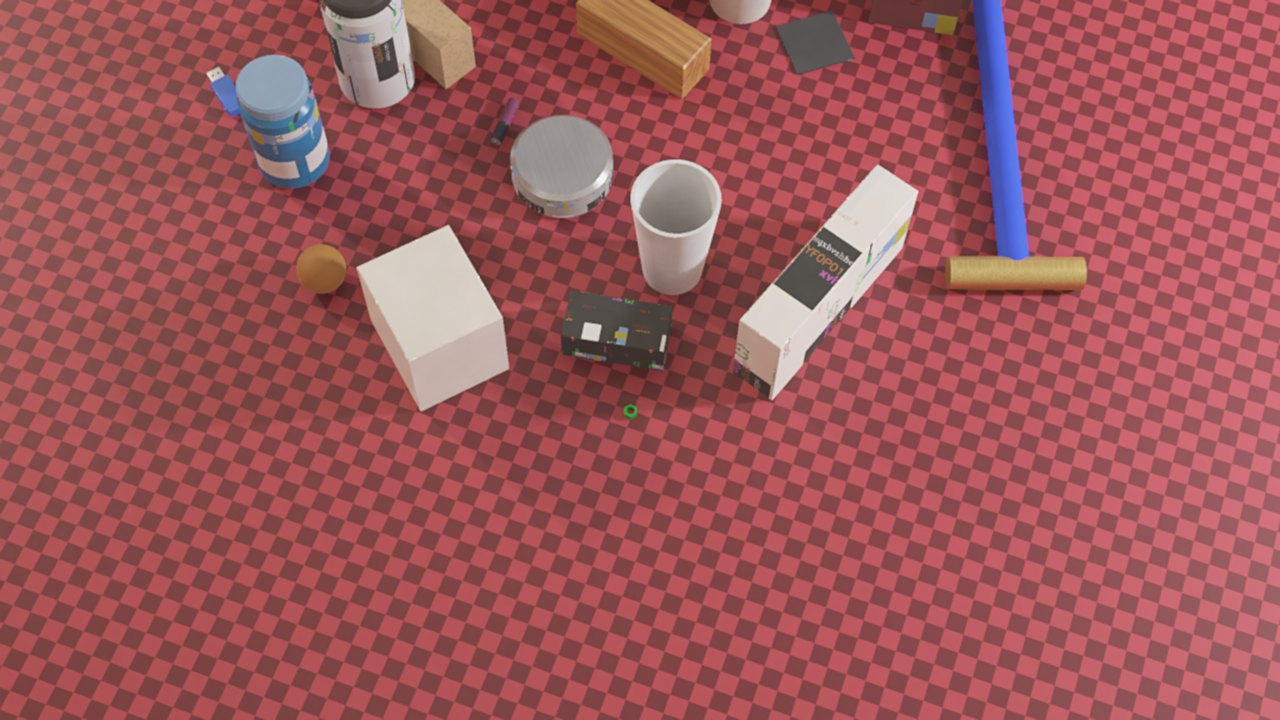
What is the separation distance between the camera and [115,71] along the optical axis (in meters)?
1.549

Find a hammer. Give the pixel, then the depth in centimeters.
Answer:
(1006, 184), 147.7 centimeters

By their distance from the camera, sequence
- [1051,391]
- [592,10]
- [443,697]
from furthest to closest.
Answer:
[592,10], [1051,391], [443,697]

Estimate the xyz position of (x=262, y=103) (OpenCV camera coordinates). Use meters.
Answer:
(-0.297, -0.202, 1.398)

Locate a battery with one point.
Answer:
(505, 121)

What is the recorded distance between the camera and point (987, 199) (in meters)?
1.500

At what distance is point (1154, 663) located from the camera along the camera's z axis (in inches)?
52.08

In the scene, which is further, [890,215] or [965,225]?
[965,225]

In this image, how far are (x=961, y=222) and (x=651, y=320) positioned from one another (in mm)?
286

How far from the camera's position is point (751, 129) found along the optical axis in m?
1.529

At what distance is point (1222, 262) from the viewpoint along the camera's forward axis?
1.475 metres

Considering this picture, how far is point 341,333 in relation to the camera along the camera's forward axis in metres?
1.438

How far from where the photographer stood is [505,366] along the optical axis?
1418mm

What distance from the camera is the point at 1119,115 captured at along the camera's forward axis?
5.048ft

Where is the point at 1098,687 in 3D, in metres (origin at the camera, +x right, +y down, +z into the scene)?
(0.339, 0.242, 1.314)

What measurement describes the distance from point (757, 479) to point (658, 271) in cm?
18.4

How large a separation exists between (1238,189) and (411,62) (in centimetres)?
71.2

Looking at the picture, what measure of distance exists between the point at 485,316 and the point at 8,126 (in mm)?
490

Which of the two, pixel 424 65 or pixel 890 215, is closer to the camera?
pixel 890 215
